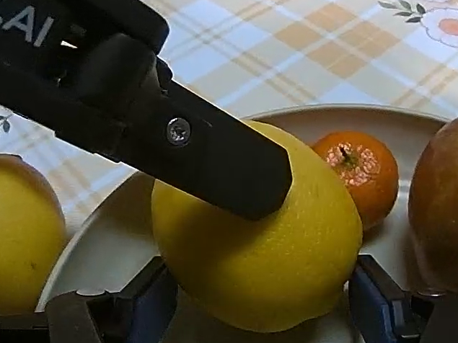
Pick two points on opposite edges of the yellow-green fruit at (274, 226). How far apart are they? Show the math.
True size ≈ 4.7 cm
Endpoints: (181, 285), (342, 183)
Apparent size = √((342 − 181)² + (285 − 183)²) = 191 px
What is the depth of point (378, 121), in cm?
19.7
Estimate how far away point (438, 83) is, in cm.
25.3
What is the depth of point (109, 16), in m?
0.06
